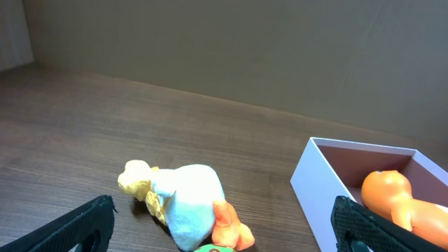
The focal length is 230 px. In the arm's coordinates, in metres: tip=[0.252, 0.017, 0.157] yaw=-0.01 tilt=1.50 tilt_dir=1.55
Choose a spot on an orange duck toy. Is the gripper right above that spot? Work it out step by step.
Orange duck toy: at (421, 216)
Spot straight below the gripper: below the image
Gap right in the image ~ 0.274 m
Gap up in the image ~ 0.124 m
Image right, in the arm's axes = (cos(yaw), sin(yaw)) = (cos(-0.01), sin(-0.01)) = (1.000, -0.010)
Image up, in the arm's axes = (-sin(yaw), cos(yaw)) = (0.010, 1.000)
Move = gap right * image right + gap up * image up = 0.274 * (1.000, -0.010) + 0.124 * (0.010, 1.000) = (0.275, 0.121) m
New position = tip + move = (0.252, 0.017) + (0.275, 0.121) = (0.527, 0.138) m
Distance to move = sqrt(0.275**2 + 0.121**2) = 0.300 m
Lined up (within 0.02 m)? 0.300 >= 0.02, so no
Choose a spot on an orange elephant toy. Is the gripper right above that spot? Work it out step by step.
Orange elephant toy: at (232, 235)
Spot straight below the gripper: below the image
Gap right in the image ~ 0.037 m
Gap up in the image ~ 0.085 m
Image right, in the arm's axes = (cos(yaw), sin(yaw)) = (cos(-0.01), sin(-0.01)) = (1.000, -0.010)
Image up, in the arm's axes = (-sin(yaw), cos(yaw)) = (0.010, 1.000)
Move = gap right * image right + gap up * image up = 0.037 * (1.000, -0.010) + 0.085 * (0.010, 1.000) = (0.038, 0.085) m
New position = tip + move = (0.252, 0.017) + (0.038, 0.085) = (0.290, 0.102) m
Distance to move = sqrt(0.038**2 + 0.085**2) = 0.093 m
Lined up (within 0.02 m)? 0.093 >= 0.02, so no
